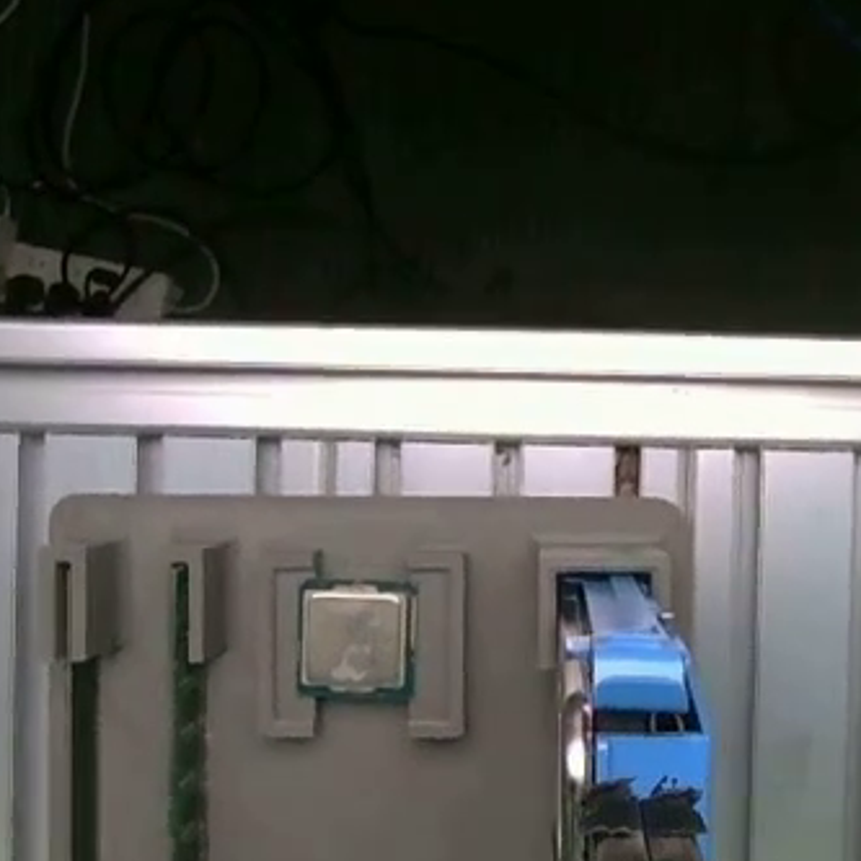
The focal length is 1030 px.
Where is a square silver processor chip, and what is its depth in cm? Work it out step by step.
Location: (358, 624)
Edges: (300, 638), (411, 643)
Span in pixels = √((411 - 300)² + (643 - 638)²) = 111 px
Actual span ≈ 3.5 cm
Depth = focal length × actual span / span in pixels = 1030 × 3.5 / 111 = 32.5 cm
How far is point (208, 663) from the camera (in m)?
0.327
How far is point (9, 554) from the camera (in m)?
0.336
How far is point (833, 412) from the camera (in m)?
0.339
